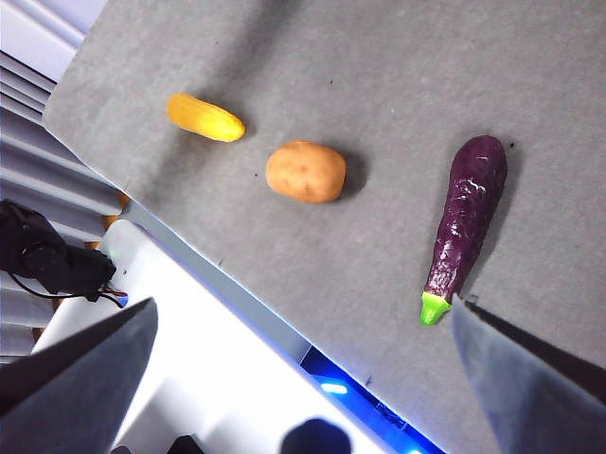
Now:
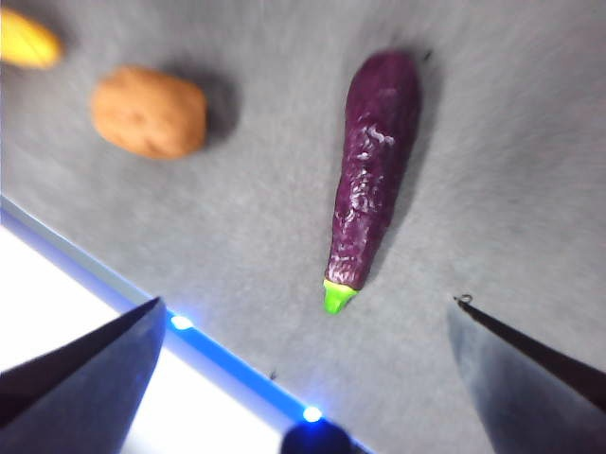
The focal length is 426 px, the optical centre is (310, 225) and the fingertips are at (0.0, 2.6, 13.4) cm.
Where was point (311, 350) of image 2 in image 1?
[404, 360]
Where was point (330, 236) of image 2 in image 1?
[430, 262]
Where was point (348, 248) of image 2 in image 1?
[445, 265]
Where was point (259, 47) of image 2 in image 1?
[387, 137]
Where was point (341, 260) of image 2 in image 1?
[439, 276]
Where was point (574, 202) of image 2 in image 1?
out of view
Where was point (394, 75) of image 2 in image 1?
[488, 147]
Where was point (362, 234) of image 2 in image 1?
[457, 254]
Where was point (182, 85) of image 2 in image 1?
[334, 153]
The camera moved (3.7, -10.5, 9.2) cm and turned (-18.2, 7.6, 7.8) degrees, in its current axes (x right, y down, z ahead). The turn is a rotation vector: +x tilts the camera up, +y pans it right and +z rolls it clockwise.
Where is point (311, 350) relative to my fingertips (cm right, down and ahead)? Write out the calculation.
Match in image 1: (404, 360)
Lens distortion: small
Without the rotation = (404, 360) rotated by (18.2, -7.6, -7.8) degrees = (350, 210)
Parallax in y = 210 - 350 = -140 px
Pixels from centre = 210 - 225 = -15 px
Depth = (focal length × move down - pixels from centre × move ahead) / parallax = (426 × (-10.5) - (-15) × 9.2) / (-140) = (-4473 - (-138)) / (-140) = -4335 / (-140) = 31.0 cm
Right of the camera = (x - centre x) × depth / focal length = (311 - 310) × 31.0 / 426 = 0.1 cm
Down from the camera = (y - centre y) × depth / focal length = (350 - 225) × 31.0 / 426 = 9.1 cm
Offset = (right, down, depth) - fingertips = (0.1, 9.1, 31.0) - (0.0, 2.6, 13.4) = (0.1, 6.5, 17.6) cm
If I closed now, would that point be between the fingertips? no
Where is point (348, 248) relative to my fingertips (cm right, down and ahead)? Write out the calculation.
Match in image 1: (445, 265)
Lens distortion: small
Without the rotation = (445, 265) rotated by (18.2, -7.6, -7.8) degrees = (382, 114)
Parallax in y = 114 - 248 = -134 px
Pixels from centre = 114 - 225 = -111 px
Depth = (focal length × move down - pixels from centre × move ahead) / parallax = (426 × (-10.5) - (-111) × 9.2) / (-134) = (-4473 - (-1021.2)) / (-134) = -3451.8 / (-134) = 25.8 cm
Right of the camera = (x - centre x) × depth / focal length = (348 - 310) × 25.8 / 426 = 2.3 cm
Down from the camera = (y - centre y) × depth / focal length = (248 - 225) × 25.8 / 426 = 1.4 cm
Offset = (right, down, depth) - fingertips = (2.3, 1.4, 25.8) - (0.0, 2.6, 13.4) = (2.3, -1.2, 12.4) cm
If I closed now, would that point be between the fingertips? no
